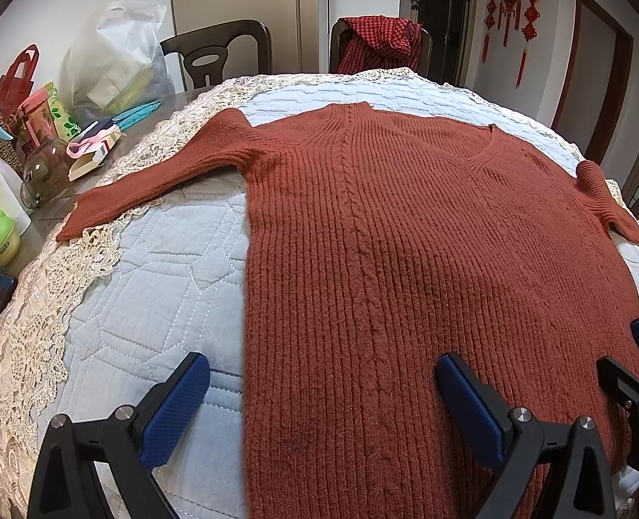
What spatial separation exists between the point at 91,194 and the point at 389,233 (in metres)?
0.285

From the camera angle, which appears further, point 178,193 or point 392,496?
point 178,193

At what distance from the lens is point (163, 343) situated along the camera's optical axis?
0.111 m

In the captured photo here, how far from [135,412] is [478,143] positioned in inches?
13.66

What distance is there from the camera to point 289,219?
15.3 centimetres

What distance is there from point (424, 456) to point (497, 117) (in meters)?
0.516

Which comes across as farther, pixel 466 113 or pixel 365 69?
pixel 365 69

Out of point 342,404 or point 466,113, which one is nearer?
point 342,404

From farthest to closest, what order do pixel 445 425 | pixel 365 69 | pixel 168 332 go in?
pixel 365 69 → pixel 168 332 → pixel 445 425

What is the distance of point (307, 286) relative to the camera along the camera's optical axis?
123 millimetres

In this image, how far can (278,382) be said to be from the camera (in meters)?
0.094

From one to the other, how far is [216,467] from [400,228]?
0.473 ft

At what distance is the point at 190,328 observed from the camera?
0.118m

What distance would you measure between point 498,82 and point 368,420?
3213mm

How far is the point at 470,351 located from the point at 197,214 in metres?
0.178

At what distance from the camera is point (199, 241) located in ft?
0.511

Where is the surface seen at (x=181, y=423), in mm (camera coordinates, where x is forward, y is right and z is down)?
(74, -48, 56)

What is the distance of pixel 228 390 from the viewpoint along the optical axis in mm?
99

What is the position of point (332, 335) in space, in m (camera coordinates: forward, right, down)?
(0.107, 0.005, 0.031)

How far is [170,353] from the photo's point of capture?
10.9cm

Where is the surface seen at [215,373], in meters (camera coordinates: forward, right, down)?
(0.104, -0.045, 0.048)

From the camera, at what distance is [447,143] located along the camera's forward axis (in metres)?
0.244

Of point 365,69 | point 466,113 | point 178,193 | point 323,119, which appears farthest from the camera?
point 365,69
